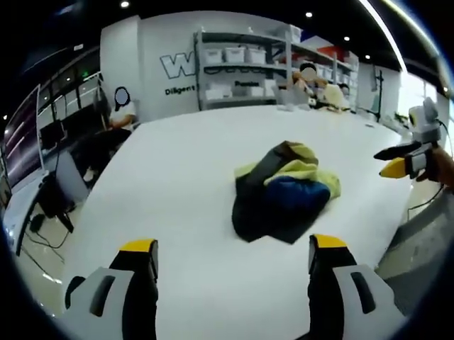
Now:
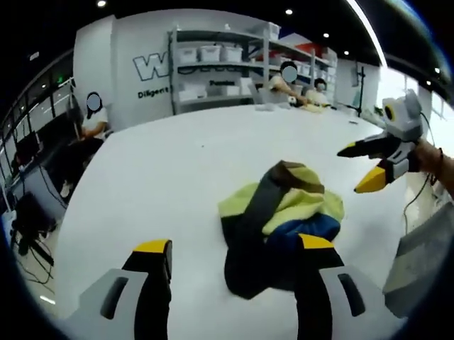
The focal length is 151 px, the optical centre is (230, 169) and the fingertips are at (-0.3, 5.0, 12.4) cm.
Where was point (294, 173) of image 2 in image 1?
[294, 150]
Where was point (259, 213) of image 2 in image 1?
[263, 172]
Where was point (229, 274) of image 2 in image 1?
[236, 217]
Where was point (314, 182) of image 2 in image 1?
[310, 157]
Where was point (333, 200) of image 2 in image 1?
[329, 176]
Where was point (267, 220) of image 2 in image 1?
[268, 176]
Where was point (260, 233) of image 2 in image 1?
[263, 184]
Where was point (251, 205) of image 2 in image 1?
[256, 167]
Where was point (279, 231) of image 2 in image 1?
[275, 180]
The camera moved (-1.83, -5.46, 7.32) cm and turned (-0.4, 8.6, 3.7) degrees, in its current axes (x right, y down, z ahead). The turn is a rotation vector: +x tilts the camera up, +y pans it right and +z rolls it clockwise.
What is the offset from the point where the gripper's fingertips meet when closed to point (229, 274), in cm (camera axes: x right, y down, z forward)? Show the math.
In image 1: (236, 217)
Lens distortion: too large to triangulate
Depth ≈ 14.3 cm
Right of the camera ≈ -0.1 cm
Down from the camera ≈ 12.1 cm
From the fingertips = (right, down, depth) - fingertips = (-0.1, 12.1, 14.3) - (-0.3, 5.0, 12.4) = (0.2, 7.1, 1.9) cm
If I closed now, would that point be between the fingertips? no
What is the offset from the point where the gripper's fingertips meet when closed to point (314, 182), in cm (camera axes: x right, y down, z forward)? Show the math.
In image 1: (310, 157)
Lens distortion: large, but it mostly cancels out here
Without the rotation = (310, 157) rotated by (0.4, -8.6, -3.7) degrees = (282, 153)
Parallax in x = 282 - 314 = -32 px
Pixels from centre = 282 - 230 = 52 px
Depth = (focal length × move right - pixels from centre × move ahead) / parallax = (151 × (-1.83) - 52 × 7.32) / (-32) = (-276.33 - 380.64) / (-32) = -656.97 / (-32) = 20.5 cm
Right of the camera ≈ 12.9 cm
Down from the camera ≈ 2.0 cm
From the fingertips = (right, down, depth) - fingertips = (12.9, 2.0, 20.5) - (-0.3, 5.0, 12.4) = (13.2, -3.0, 8.1) cm
If I closed now, would that point be between the fingertips? no
